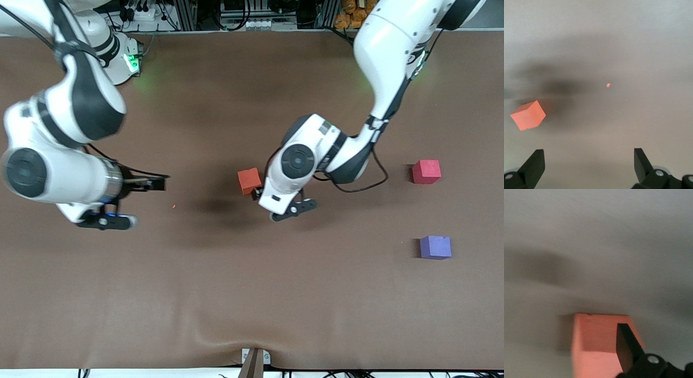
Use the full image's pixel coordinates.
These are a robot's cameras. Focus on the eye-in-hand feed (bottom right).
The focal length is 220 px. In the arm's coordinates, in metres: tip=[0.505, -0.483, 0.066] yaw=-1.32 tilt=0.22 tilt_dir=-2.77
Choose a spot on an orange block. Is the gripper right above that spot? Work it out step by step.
Orange block: pixel (601, 348)
Going straight down, the gripper lands at: (555, 291)
Gap right in the picture ≈ 0.042 m
Gap up in the picture ≈ -0.030 m
Picture right, in the arm's axes = (cos(yaw), sin(yaw)) = (cos(-1.32), sin(-1.32)) = (0.248, -0.969)
Picture up, in the arm's axes = (-sin(yaw), cos(yaw)) = (0.969, 0.248)
Move = gap right * picture right + gap up * picture up = 0.042 * (0.248, -0.969) + (-0.030) * (0.969, 0.248) = (-0.019, -0.048) m
New position = tip + move = (0.505, -0.483) + (-0.019, -0.048) = (0.486, -0.531) m
Length of the move = sqrt((-0.019)^2 + (-0.048)^2) = 0.052 m
Lined up (within 0.02 m)? 0.052 >= 0.02, so no
